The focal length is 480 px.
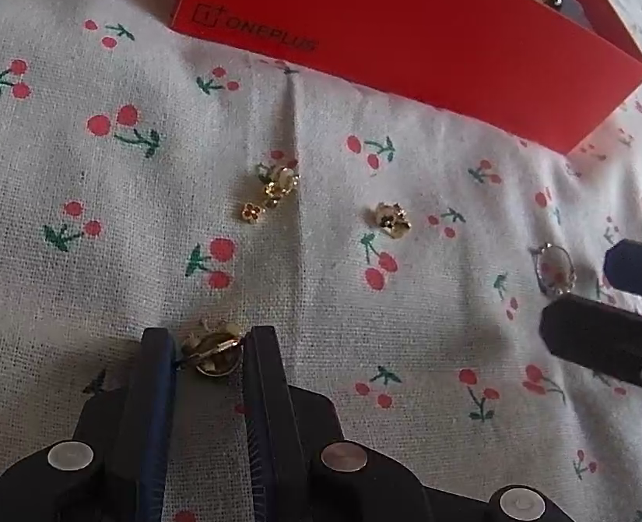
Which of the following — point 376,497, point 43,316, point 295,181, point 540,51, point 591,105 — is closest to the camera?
point 376,497

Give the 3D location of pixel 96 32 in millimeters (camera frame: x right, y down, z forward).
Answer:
(-62, -64, 143)

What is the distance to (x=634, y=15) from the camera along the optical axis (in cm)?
39.1

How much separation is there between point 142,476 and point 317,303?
74 millimetres

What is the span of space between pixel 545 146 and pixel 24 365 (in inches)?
8.45

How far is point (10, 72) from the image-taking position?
12.6 centimetres

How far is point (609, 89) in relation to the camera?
205mm

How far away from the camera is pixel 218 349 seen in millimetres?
120

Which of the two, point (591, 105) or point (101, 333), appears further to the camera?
point (591, 105)

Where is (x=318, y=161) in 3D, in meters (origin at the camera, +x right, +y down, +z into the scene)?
(0.000, -0.028, 0.164)

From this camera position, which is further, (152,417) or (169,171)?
(169,171)

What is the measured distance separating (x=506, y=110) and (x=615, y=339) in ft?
0.34

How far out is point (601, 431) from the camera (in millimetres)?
162

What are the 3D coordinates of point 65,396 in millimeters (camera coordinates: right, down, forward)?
(-49, 28, 103)

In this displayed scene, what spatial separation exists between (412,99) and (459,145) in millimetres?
24

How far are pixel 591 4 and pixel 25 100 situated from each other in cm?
24.0

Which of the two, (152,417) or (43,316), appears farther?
(43,316)

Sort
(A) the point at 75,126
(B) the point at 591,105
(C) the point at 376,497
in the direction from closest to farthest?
(C) the point at 376,497 < (A) the point at 75,126 < (B) the point at 591,105

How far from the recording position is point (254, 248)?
0.14 metres

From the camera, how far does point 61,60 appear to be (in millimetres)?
135

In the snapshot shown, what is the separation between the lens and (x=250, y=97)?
162 millimetres

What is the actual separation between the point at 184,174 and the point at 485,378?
0.10m

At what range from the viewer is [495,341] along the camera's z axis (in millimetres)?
165
